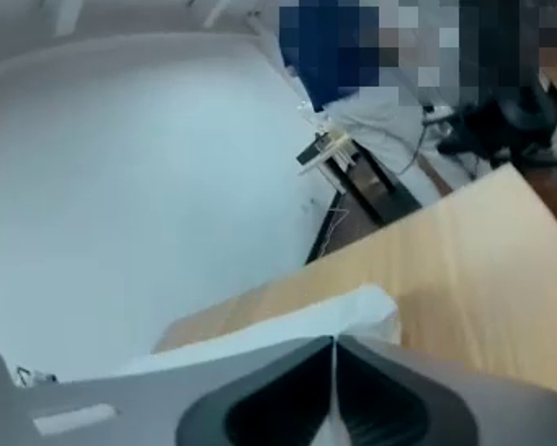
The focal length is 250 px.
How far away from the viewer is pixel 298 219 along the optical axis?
2.394m

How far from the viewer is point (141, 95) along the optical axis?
179.8cm

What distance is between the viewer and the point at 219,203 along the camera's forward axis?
6.262ft

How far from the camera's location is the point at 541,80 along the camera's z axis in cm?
51.6

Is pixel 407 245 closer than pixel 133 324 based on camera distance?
Yes

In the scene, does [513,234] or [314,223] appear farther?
[314,223]

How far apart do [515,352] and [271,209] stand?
2154mm

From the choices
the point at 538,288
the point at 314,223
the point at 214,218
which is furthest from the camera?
the point at 314,223

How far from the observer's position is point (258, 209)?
2.132 m

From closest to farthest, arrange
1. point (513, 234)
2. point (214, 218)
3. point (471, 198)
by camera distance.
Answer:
point (513, 234)
point (471, 198)
point (214, 218)

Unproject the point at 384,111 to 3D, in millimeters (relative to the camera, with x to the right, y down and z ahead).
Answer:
(462, -510, 978)

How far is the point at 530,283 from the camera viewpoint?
0.122 m

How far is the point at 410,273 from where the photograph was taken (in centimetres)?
24.1

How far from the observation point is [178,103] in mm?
2030

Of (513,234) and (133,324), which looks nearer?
(513,234)

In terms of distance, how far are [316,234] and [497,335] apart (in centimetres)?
236.4

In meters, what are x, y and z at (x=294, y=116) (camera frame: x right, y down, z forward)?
(0.188, -1.477, 3.275)

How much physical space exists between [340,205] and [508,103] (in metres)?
2.263

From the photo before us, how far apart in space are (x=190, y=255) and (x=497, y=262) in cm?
163.4

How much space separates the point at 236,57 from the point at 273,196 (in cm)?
206.7

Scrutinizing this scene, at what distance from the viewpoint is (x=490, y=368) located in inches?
4.49

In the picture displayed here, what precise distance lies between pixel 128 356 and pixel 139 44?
2486 millimetres

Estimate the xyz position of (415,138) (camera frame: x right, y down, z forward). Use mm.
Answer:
(651, -420, 1027)
